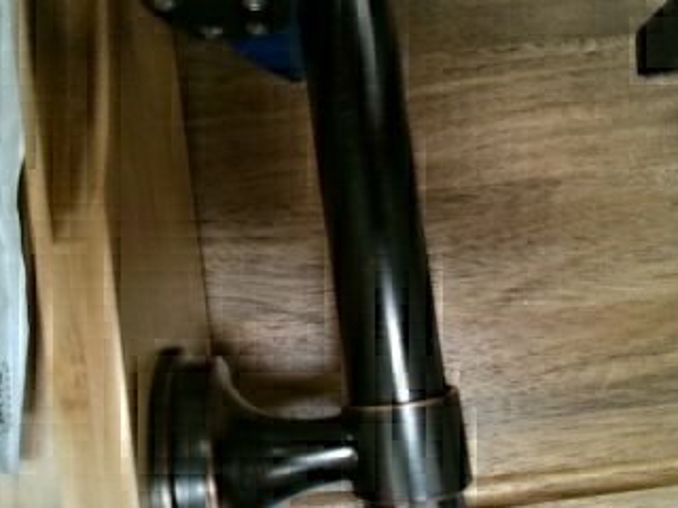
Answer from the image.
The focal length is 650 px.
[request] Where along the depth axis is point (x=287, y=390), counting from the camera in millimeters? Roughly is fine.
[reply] about 205 millimetres
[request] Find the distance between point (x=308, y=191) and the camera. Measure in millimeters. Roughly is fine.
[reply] about 210 millimetres
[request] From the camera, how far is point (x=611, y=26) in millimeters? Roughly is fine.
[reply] about 215 millimetres
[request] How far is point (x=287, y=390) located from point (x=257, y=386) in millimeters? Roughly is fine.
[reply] about 9 millimetres
